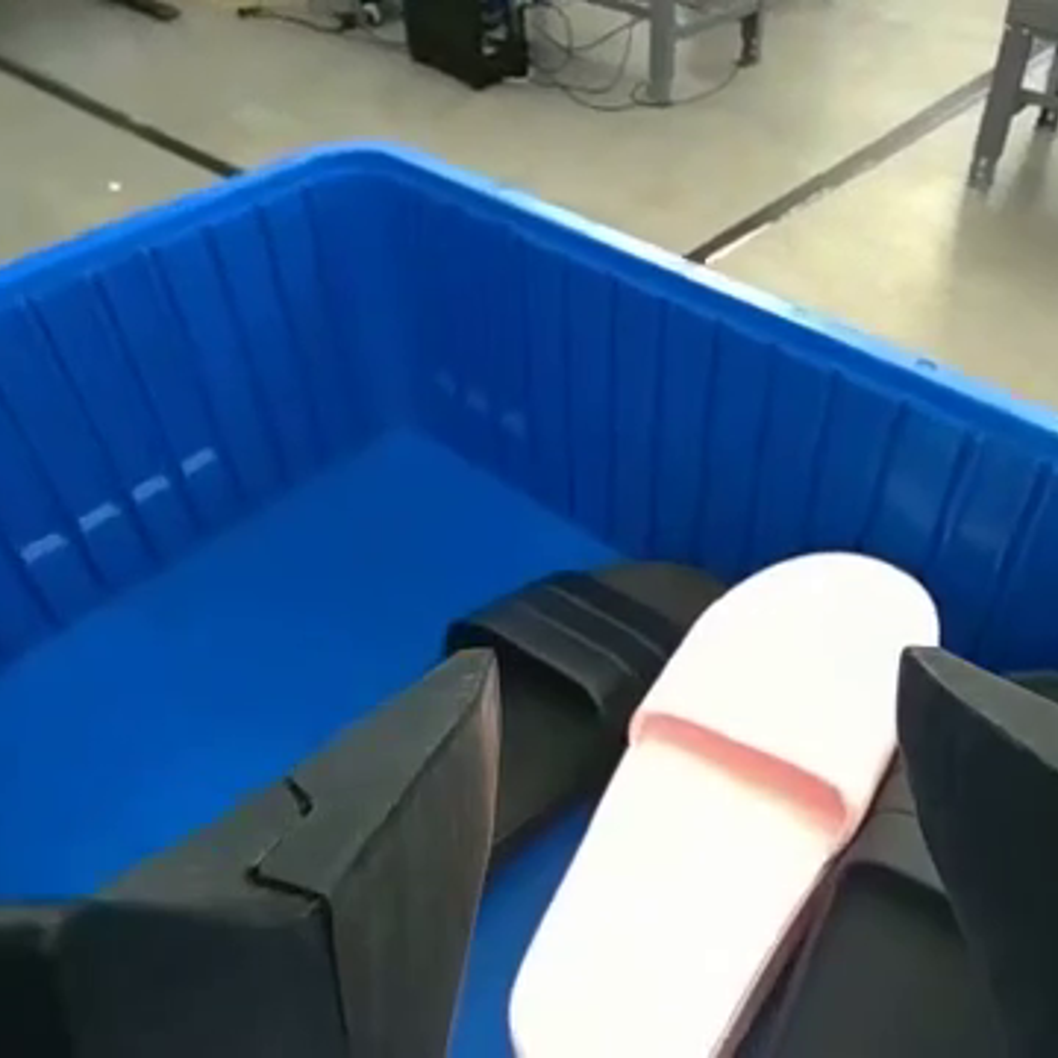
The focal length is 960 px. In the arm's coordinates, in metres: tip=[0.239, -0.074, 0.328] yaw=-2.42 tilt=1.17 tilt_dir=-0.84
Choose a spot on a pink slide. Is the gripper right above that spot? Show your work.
Pink slide: at (742, 768)
Where the gripper would land: below the image
Error right in the image ≈ 0.029 m
Error up in the image ≈ 0.140 m
Image right, in the arm's axes = (cos(yaw), sin(yaw)) = (cos(-2.42), sin(-2.42)) = (-0.751, -0.661)
Image up, in the arm's axes = (-sin(yaw), cos(yaw)) = (0.661, -0.751)
Move = error right × image right + error up × image up = 0.029 × (-0.751, -0.661) + 0.140 × (0.661, -0.751) = (0.071, -0.124) m
Goal = tip + move = (0.239, -0.074) + (0.071, -0.124) = (0.310, -0.198) m
Distance to move = √(0.071² + (-0.124)²) = 0.143 m
Lined up (within 0.02 m)? 0.143 ≥ 0.02, so no
